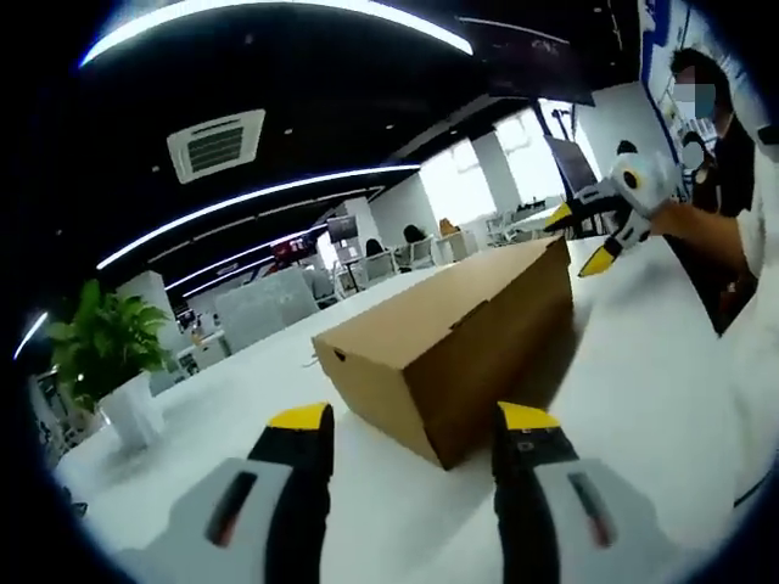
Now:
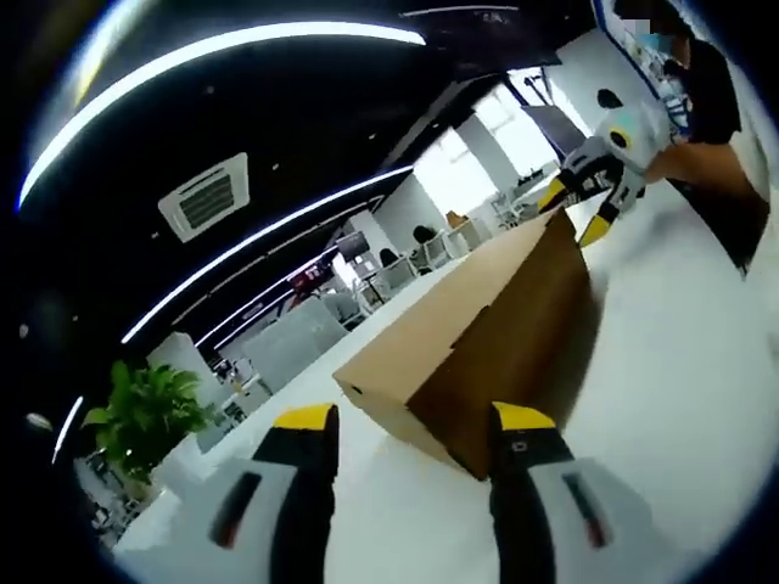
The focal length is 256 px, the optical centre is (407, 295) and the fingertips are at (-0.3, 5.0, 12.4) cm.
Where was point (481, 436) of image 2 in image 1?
[448, 426]
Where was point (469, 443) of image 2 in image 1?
[438, 430]
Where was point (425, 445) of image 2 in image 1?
[390, 425]
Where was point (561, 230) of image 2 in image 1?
[561, 255]
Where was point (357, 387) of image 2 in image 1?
[341, 352]
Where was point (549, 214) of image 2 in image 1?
[550, 239]
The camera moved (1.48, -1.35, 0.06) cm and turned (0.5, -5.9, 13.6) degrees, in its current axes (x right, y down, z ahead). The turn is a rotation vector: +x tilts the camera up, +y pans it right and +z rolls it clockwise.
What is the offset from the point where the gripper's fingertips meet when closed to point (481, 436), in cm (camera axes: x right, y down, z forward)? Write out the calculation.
Same point in image 1: (448, 426)
Lens distortion: significant, but it mostly cancels in the depth
Without the rotation = (448, 426) rotated by (-0.5, 5.9, -13.6) degrees = (507, 416)
Disparity in x = 507 - 481 = 26 px
Pixels from centre = 507 - 407 = 100 px
Depth = (focal length × move right - pixels from centre × move ahead) / disparity = (256 × 1.48 - 100 × 0.06) / 26 = (378.88 - 6) / 26 = 372.88 / 26 = 14.3 cm
Right of the camera ≈ 4.8 cm
Down from the camera ≈ 9.1 cm
Offset = (right, down, depth) - fingertips = (4.8, 9.1, 14.3) - (-0.3, 5.0, 12.4) = (5.1, 4.1, 1.9) cm
Between the fingers? no
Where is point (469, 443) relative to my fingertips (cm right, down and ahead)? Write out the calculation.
Same point in image 1: (438, 430)
Lens distortion: significant, but it mostly cancels in the depth
Without the rotation = (438, 430) rotated by (-0.5, 5.9, -13.6) degrees = (498, 422)
Disparity in x = 498 - 469 = 29 px
Pixels from centre = 498 - 407 = 91 px
Depth = (focal length × move right - pixels from centre × move ahead) / disparity = (256 × 1.48 - 91 × 0.06) / 29 = (378.88 - 5.46) / 29 = 373.42 / 29 = 12.9 cm
Right of the camera ≈ 3.6 cm
Down from the camera ≈ 8.7 cm
Offset = (right, down, depth) - fingertips = (3.6, 8.7, 12.9) - (-0.3, 5.0, 12.4) = (3.9, 3.7, 0.5) cm
Between the fingers? no
